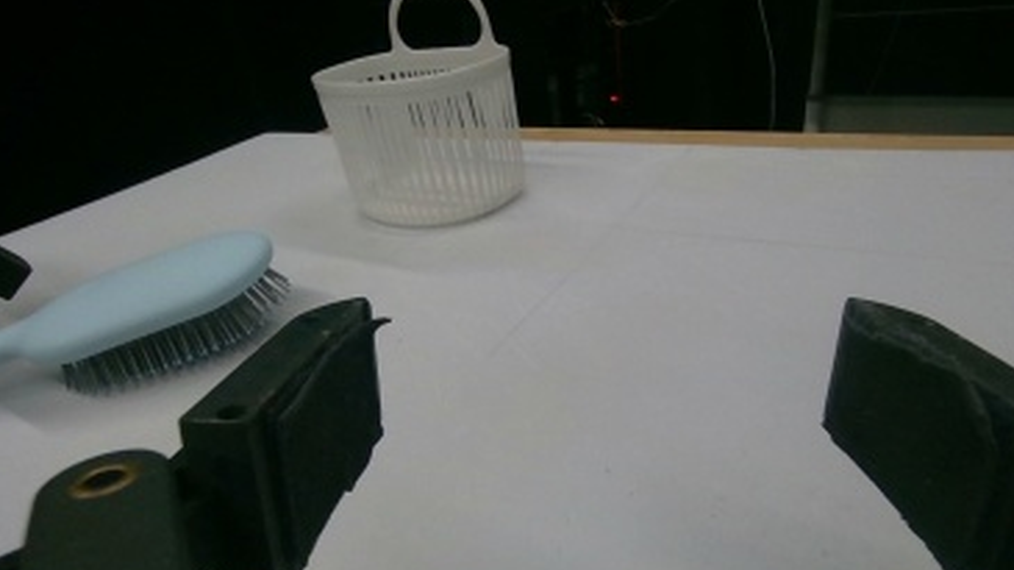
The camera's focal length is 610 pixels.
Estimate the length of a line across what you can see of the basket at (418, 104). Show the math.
True span ≈ 11.7 cm
Edges: (335, 137), (510, 74)
Span in the image = sqrt((510 - 335)^2 + (137 - 74)^2) = 186 px
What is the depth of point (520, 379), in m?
0.25
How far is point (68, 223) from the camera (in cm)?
50.5
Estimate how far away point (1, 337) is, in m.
0.27
